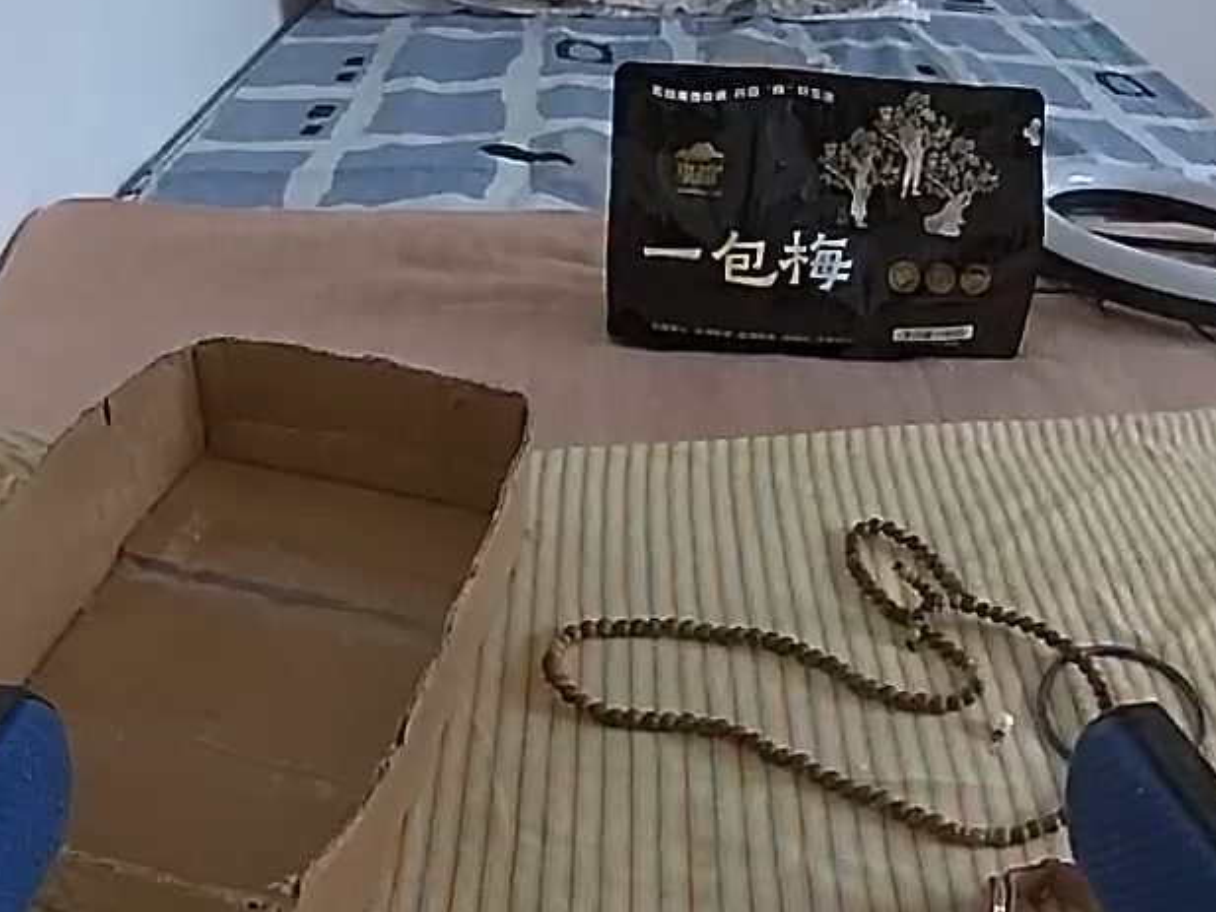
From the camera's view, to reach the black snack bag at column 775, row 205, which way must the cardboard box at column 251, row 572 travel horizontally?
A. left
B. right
B
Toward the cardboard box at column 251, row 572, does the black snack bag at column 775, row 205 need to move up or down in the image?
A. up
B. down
B
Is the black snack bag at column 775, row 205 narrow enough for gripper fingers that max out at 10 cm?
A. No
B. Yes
A
